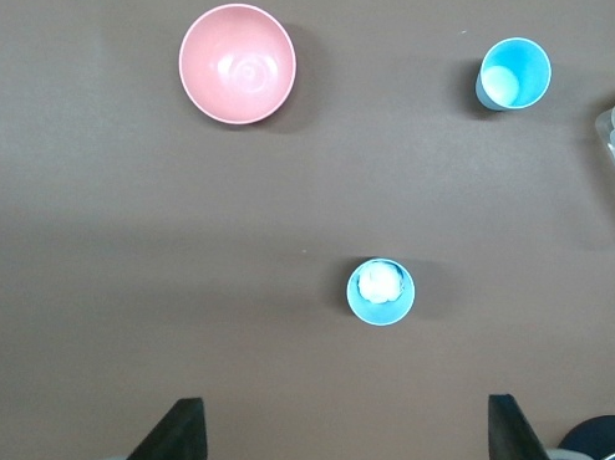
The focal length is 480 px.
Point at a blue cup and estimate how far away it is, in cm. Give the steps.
Position in the image: (514, 78)
Edges: (513, 39), (513, 108)
Span in pixels = 108 - 39 = 69 px
Actual span: about 8.3 cm
Distance from the camera = focal length * actual span / span in pixels = 480 * 8.3 / 69 = 57.7 cm
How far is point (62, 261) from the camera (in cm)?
62.4
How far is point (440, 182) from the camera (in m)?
0.613
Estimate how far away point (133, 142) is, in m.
0.608
